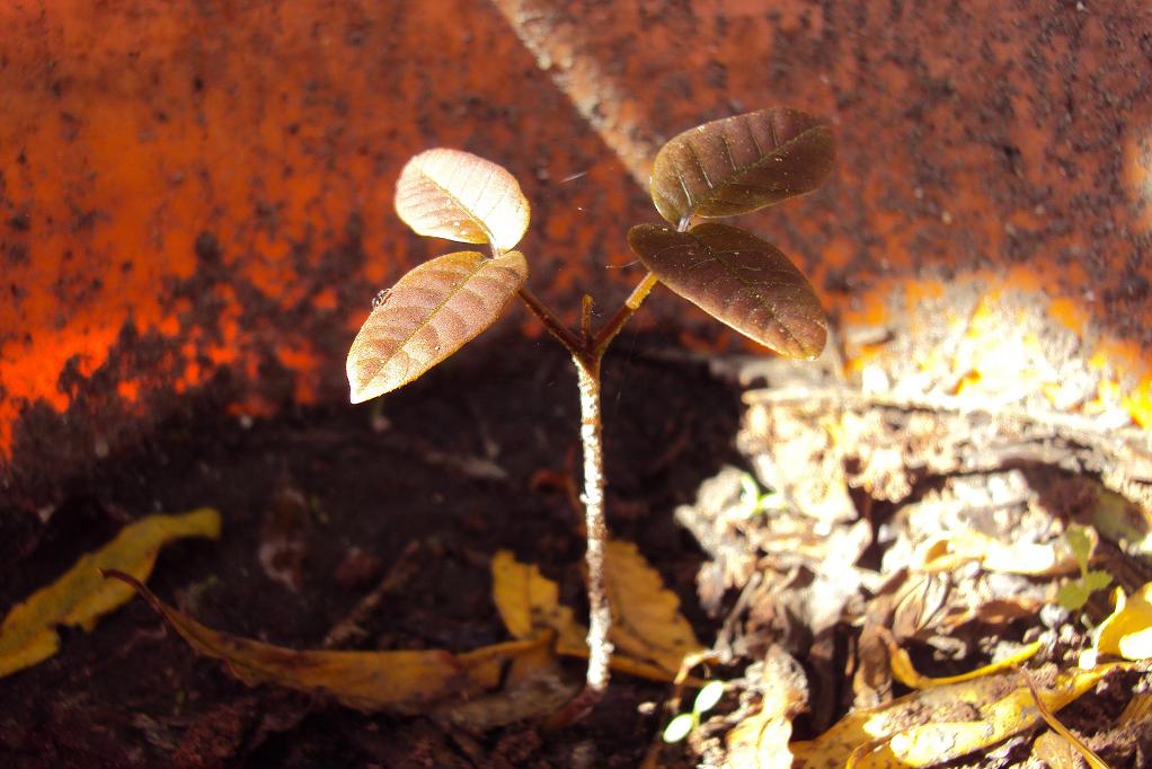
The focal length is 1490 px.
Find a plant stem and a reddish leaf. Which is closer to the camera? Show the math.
Plant stem: pixel (592, 479), depth: about 26.0 cm
Reddish leaf: pixel (736, 284), depth: about 22.0 cm
Compare the depths: 22.0 < 26.0
Closer: reddish leaf
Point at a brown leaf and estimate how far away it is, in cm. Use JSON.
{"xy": [349, 668], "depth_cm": 28.6}
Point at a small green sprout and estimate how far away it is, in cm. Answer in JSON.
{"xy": [1087, 576], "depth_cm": 26.9}
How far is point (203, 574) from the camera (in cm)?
31.0
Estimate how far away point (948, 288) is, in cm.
31.1
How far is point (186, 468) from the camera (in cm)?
32.8
